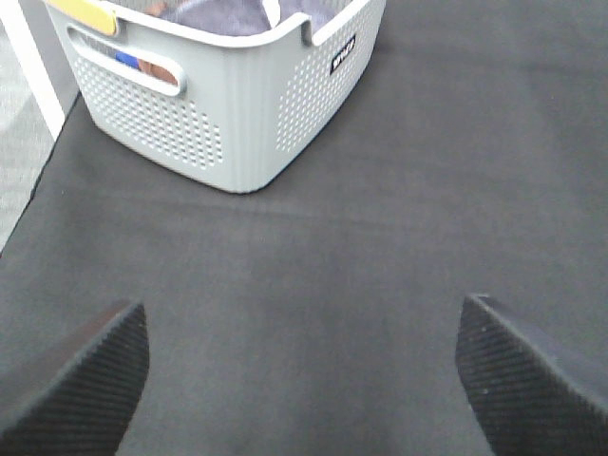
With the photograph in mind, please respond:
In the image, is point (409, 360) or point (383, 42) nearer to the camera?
point (409, 360)

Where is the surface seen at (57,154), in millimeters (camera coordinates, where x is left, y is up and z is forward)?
(264, 57, 510)

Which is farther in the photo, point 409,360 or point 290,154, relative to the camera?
point 290,154

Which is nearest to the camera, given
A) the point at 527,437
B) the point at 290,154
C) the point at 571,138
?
the point at 527,437

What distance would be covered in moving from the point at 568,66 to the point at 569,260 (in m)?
0.368

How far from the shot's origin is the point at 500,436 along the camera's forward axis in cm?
10.1

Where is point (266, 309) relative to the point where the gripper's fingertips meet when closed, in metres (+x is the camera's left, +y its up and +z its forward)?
(0.032, -0.059, 0.297)

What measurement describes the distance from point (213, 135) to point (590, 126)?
498 mm

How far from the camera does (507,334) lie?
97mm

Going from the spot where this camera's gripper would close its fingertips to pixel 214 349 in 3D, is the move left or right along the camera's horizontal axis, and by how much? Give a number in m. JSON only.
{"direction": "left", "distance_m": 0.073}

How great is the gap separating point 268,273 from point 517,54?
0.536 meters

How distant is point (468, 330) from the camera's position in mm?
115

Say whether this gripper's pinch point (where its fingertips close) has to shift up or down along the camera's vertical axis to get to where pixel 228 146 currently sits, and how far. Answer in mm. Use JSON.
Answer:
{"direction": "up", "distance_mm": 87}

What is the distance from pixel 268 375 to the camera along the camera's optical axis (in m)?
0.382

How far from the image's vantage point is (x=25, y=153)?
1503mm

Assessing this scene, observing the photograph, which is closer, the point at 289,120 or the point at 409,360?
the point at 409,360

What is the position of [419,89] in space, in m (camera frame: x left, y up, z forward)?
(-0.159, 0.160, 0.639)

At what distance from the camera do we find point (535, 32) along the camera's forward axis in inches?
29.90

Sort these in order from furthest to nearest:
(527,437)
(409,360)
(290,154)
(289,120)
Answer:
(290,154), (289,120), (409,360), (527,437)

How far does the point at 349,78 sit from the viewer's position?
565 millimetres

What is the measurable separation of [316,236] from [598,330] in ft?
0.895

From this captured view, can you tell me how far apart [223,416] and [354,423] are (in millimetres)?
101

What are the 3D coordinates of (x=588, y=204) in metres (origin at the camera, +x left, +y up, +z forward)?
(-0.321, 0.003, 0.530)

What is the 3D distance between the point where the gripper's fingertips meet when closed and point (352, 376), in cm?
29.0

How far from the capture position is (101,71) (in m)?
0.429

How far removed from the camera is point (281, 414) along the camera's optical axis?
36.5 centimetres

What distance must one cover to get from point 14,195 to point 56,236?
3.723ft
